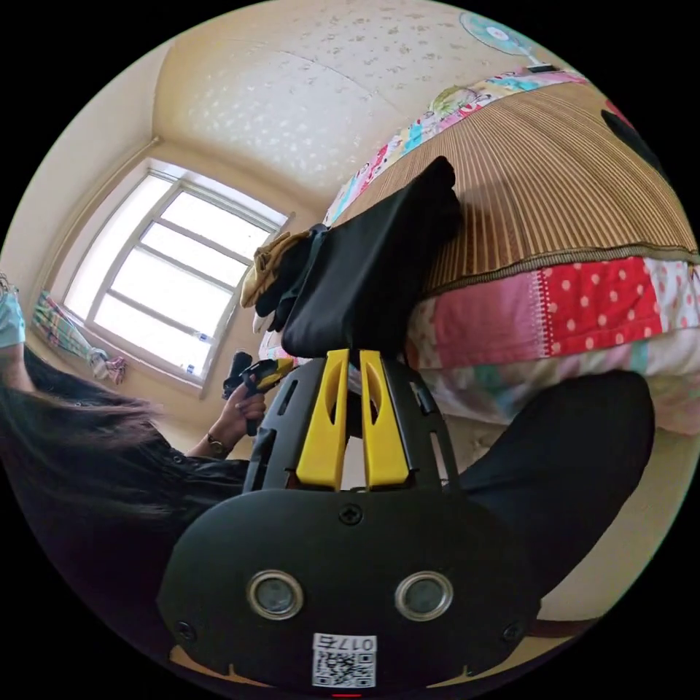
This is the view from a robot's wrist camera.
Prompt: Checking: how far is the spot at pixel <316, 217> from my camera right now (metres)? Number only.
Response: 1.90

Prompt: What depth would a depth sensor at the camera report for the spot at pixel <197, 356> (metres)? Number only.
Response: 1.49

Prompt: What depth does the camera see the spot at pixel <210, 407> at (metres)? Number only.
Response: 1.50

Prompt: Camera distance of the spot at pixel <195, 359> (metres)? Number only.
Response: 1.48

